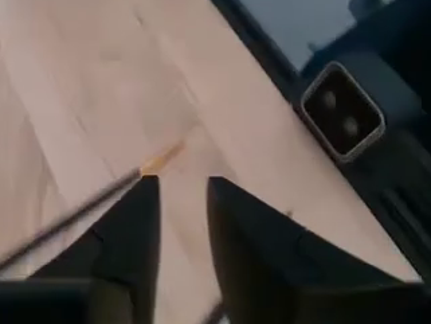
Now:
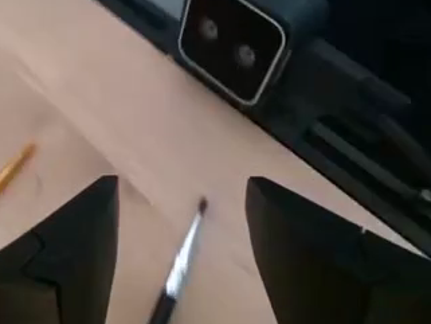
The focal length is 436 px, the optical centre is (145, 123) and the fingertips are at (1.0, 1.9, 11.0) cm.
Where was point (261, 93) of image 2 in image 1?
[352, 152]
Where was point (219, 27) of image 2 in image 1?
[337, 101]
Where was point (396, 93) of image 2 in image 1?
out of view
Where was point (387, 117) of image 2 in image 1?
out of view
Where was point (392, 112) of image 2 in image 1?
out of view
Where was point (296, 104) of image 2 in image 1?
[376, 169]
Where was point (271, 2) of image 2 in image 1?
[380, 95]
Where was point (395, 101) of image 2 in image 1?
out of view
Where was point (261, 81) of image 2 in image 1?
[355, 145]
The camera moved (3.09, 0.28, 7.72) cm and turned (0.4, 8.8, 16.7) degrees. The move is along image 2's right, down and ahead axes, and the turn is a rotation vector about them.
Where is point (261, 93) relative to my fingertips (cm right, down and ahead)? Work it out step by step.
Match in image 1: (352, 152)
Lens distortion: small, but the shift is too small to rely on once the turn is undone
Depth: about 17.0 cm
Right of the camera = (x - centre x) * depth / focal length = (261 - 145) * 17.0 / 436 = 4.5 cm
Down from the camera = (y - centre y) * depth / focal length = (93 - 123) * 17.0 / 436 = -1.2 cm
From the fingertips = (right, down, depth) - fingertips = (4.5, -1.2, 17.0) - (1.0, 1.9, 11.0) = (3.5, -3.1, 6.0) cm
Between the fingers? no
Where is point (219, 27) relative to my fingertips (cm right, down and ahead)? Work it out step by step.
Match in image 1: (337, 101)
Lens distortion: small
Corrected for the turn = (337, 101) rotated by (-0.4, -8.8, -16.7) degrees = (249, 63)
Disparity in y = 63 - 27 = 36 px
Pixels from centre = 63 - 123 = -60 px
Depth = (focal length * move down - pixels from centre * move ahead) / disparity = (436 * 0.28 - (-60) * 7.72) / 36 = (122.08 - (-463.2)) / 36 = 585.28 / 36 = 16.3 cm
Right of the camera = (x - centre x) * depth / focal length = (219 - 145) * 16.3 / 436 = 2.8 cm
Down from the camera = (y - centre y) * depth / focal length = (27 - 123) * 16.3 / 436 = -3.6 cm
From the fingertips = (right, down, depth) - fingertips = (2.8, -3.6, 16.3) - (1.0, 1.9, 11.0) = (1.8, -5.5, 5.3) cm
Between the fingers? no
